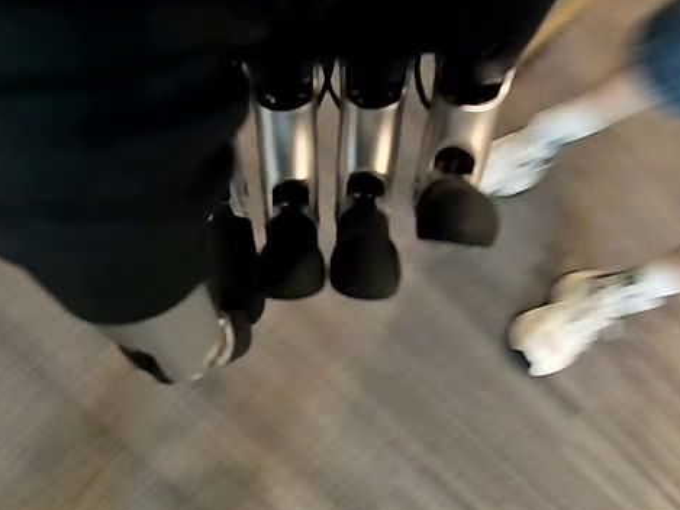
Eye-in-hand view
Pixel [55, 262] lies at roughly 6.8cm from the camera.
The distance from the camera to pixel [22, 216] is 6.1cm.
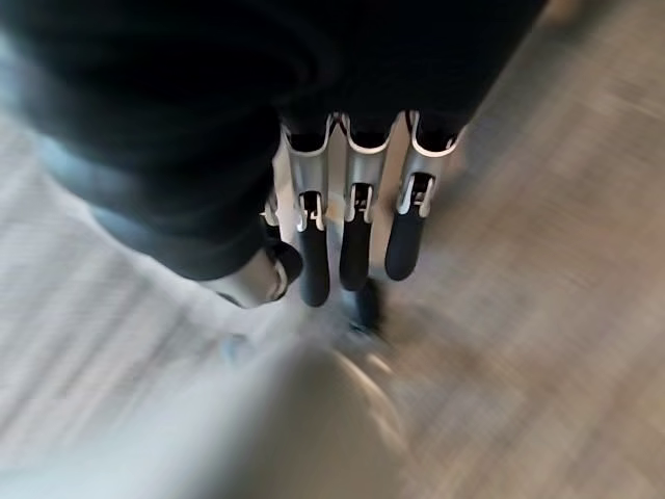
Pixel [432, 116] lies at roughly 9.7cm from the camera.
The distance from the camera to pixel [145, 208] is 6.2cm.
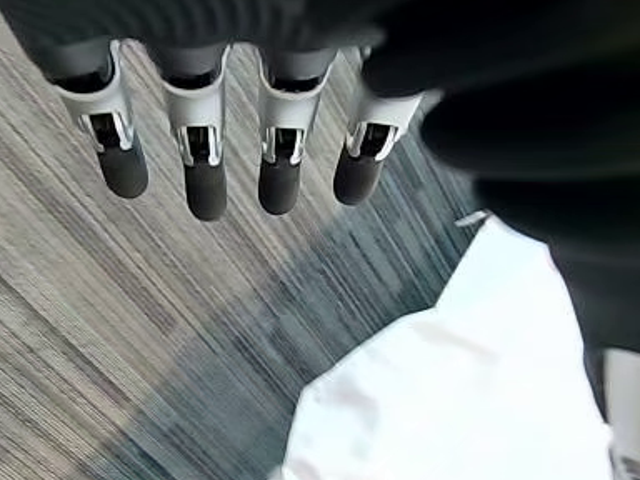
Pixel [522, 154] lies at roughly 6.6cm from the camera.
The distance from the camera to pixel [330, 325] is 85.8cm.
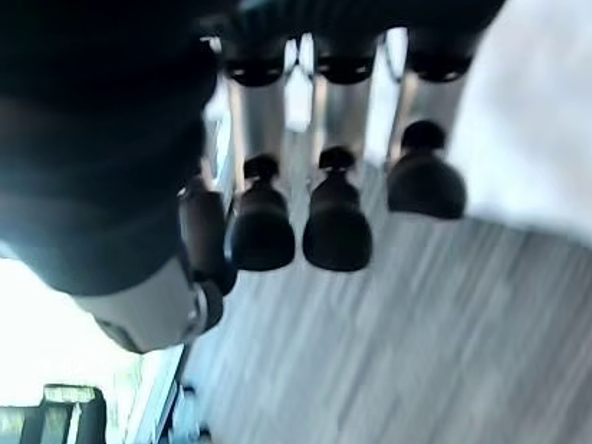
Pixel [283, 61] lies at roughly 12.0cm from the camera.
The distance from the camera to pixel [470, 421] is 83.8cm.
